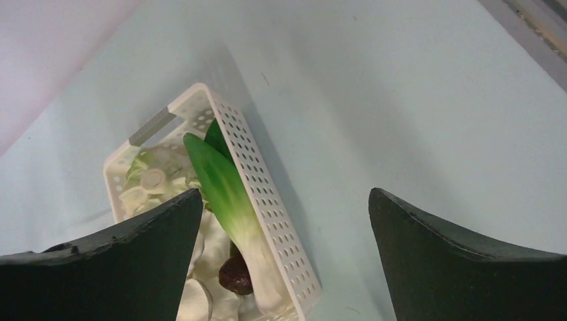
* **forward fingertip travel left to the bok choy at [231, 194]:** 9.4 centimetres.
* **the basket at [267, 194] distance from fingertips:** 18.9 centimetres.
* **side shift to align with the bok choy at [231, 194]:** Left 6.1 centimetres.
